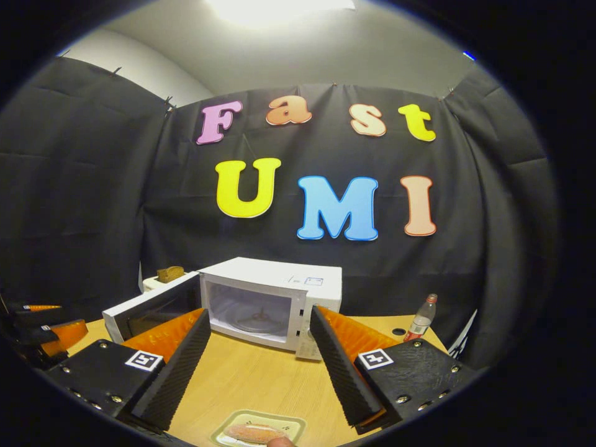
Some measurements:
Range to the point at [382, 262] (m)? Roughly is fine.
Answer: 0.79 m from the camera.
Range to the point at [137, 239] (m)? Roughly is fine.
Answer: 0.85 m from the camera.
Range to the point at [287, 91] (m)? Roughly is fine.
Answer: 0.91 m from the camera.
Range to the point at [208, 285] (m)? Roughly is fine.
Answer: 0.54 m from the camera.
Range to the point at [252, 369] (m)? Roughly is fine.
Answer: 0.36 m from the camera.
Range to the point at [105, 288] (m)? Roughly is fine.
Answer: 0.67 m from the camera.
